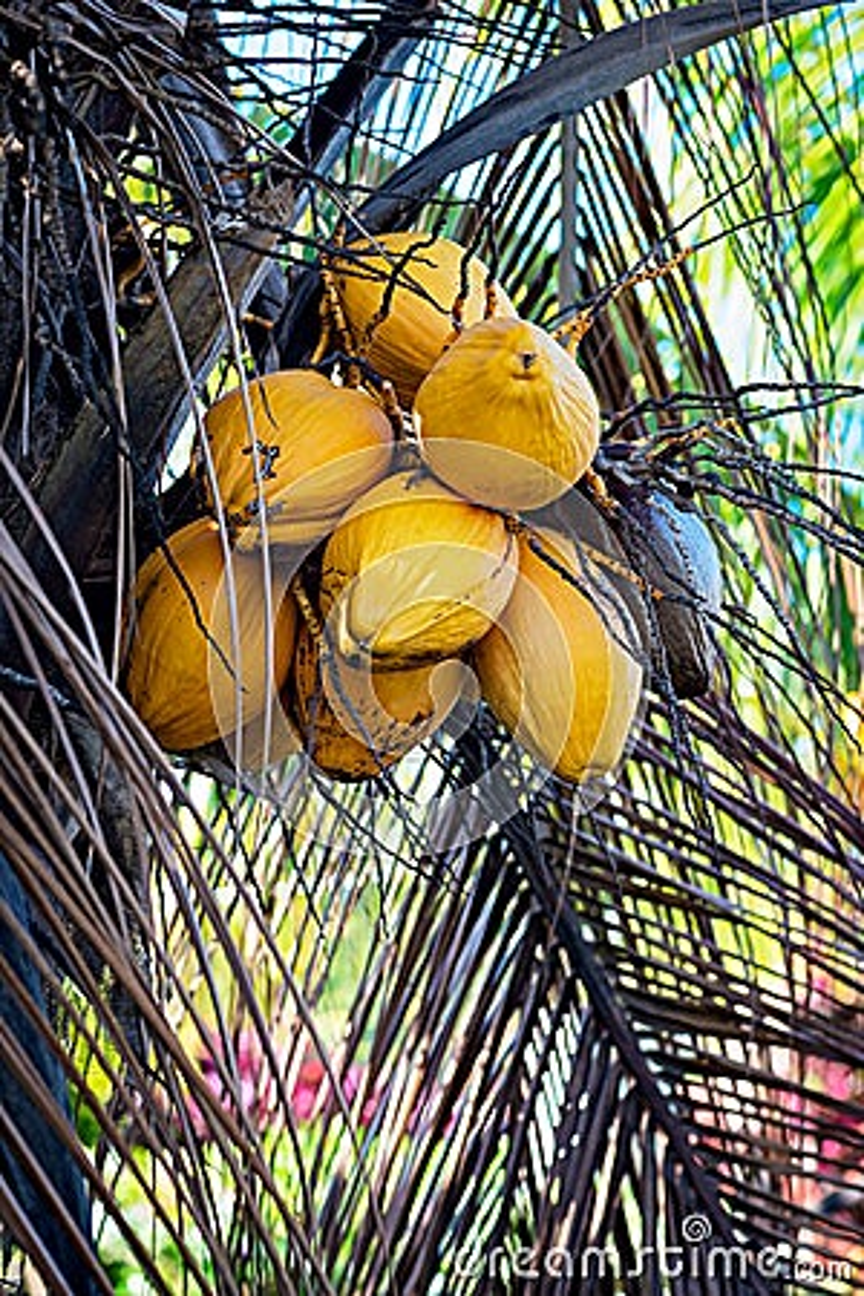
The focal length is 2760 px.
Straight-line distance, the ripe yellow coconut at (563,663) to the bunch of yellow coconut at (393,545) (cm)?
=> Close to 19.5 centimeters.
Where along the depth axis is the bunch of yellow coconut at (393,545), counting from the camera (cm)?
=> 230.7 centimeters from the camera.
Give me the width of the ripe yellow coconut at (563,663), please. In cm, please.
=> Around 14.2 centimeters across.
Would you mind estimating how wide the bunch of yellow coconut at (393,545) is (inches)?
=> About 17.6 inches across.
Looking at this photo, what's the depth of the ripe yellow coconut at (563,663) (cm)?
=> The ripe yellow coconut at (563,663) sits about 239.1 centimeters away.
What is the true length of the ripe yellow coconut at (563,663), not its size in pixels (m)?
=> close to 0.221 meters
